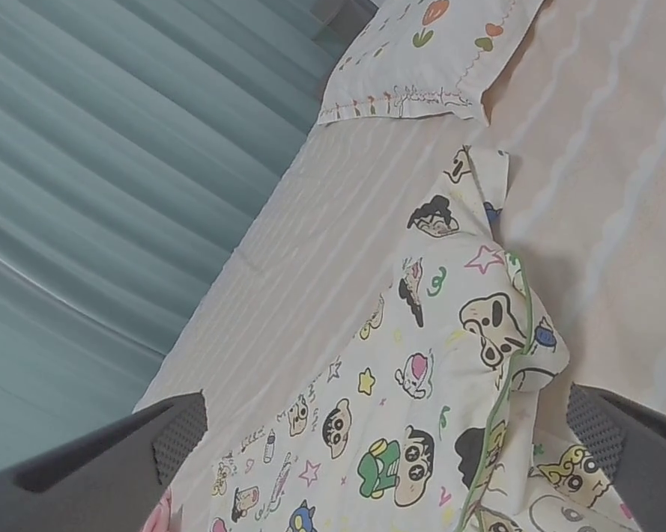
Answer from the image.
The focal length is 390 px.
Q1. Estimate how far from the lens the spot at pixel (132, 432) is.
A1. 7.1cm

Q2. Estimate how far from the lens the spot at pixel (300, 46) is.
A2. 143.0cm

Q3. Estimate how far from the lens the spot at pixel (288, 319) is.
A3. 60.4cm

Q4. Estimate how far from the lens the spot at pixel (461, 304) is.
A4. 22.6cm

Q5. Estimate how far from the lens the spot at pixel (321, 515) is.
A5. 32.1cm

